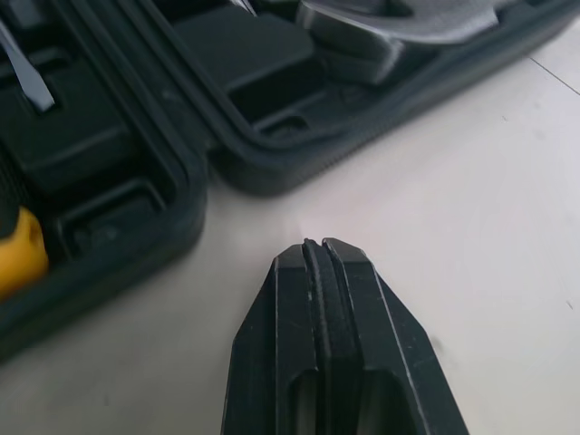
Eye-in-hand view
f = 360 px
Of the surface at (x=386, y=286) and the surface at (x=132, y=307), the lower depth value goes to the surface at (x=386, y=286).
The actual distance between the surface at (x=365, y=267) and the surface at (x=132, y=307) is close to 6.3 cm.
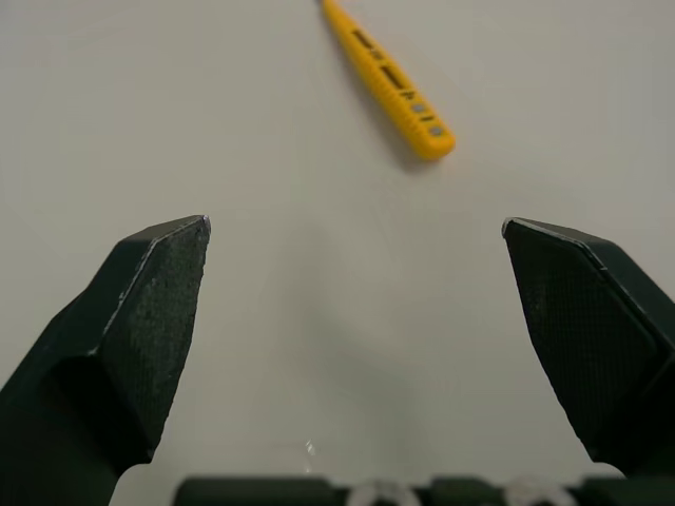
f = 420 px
Of the surface at (x=629, y=366) and the tester pen located at (x=390, y=80), the lower depth value goes to the surface at (x=629, y=366).
The actual distance between the surface at (x=541, y=234) and the tester pen located at (x=390, y=80) is close to 13.9 cm.
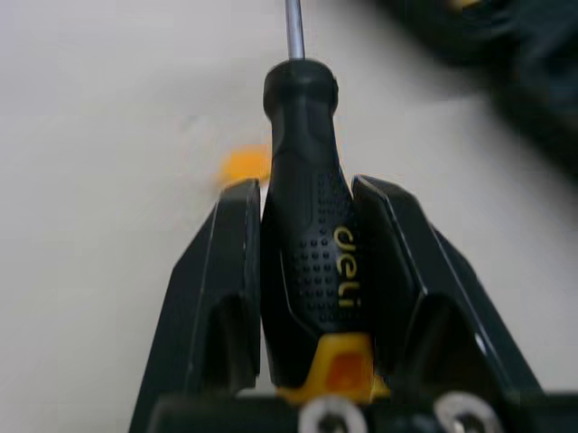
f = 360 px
Of the surface at (x=255, y=182) and the surface at (x=222, y=163), the lower depth value goes to the surface at (x=255, y=182).
The actual distance between the screwdriver located at (x=302, y=257) and the surface at (x=358, y=339) is close to 1.9 cm.
